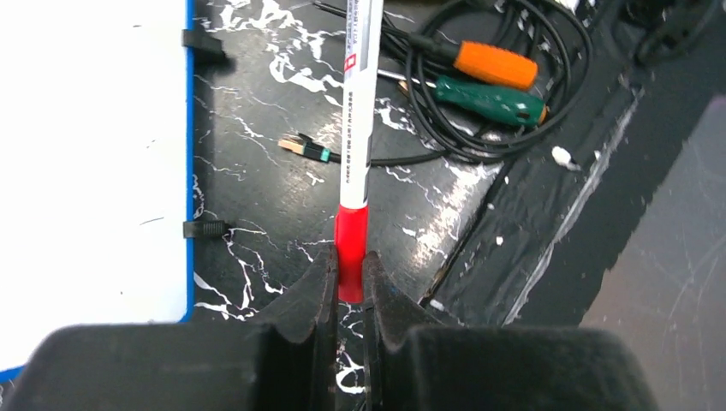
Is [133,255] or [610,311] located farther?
[610,311]

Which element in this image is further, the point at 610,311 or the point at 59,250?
the point at 610,311

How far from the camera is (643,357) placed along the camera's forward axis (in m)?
0.313

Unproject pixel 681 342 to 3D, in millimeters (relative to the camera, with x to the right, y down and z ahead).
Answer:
(279, 114, 314)

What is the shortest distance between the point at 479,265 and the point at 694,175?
201 millimetres

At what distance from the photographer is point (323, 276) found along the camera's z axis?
10.9 centimetres

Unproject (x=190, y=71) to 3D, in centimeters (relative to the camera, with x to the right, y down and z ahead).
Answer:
(-13.2, -11.0, 29.3)

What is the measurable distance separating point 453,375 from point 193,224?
282mm

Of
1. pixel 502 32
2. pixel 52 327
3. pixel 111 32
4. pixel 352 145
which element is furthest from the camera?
pixel 502 32

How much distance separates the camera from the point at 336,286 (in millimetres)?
114

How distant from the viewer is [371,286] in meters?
0.106

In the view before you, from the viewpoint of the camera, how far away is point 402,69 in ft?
1.038

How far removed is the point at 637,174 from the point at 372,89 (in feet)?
1.020

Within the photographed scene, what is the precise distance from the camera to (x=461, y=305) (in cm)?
31.7

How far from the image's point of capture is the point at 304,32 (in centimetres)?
31.8

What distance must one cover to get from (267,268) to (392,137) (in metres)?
0.155

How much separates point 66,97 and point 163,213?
3.75 inches

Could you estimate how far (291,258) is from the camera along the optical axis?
31.6 centimetres

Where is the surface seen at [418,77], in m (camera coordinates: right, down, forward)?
(0.050, -0.107, 0.301)

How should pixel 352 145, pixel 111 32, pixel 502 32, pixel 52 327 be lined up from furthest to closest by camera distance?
1. pixel 502 32
2. pixel 111 32
3. pixel 52 327
4. pixel 352 145

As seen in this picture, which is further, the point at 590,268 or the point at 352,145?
the point at 590,268

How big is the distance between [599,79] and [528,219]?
137 millimetres

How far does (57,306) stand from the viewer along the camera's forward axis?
222mm
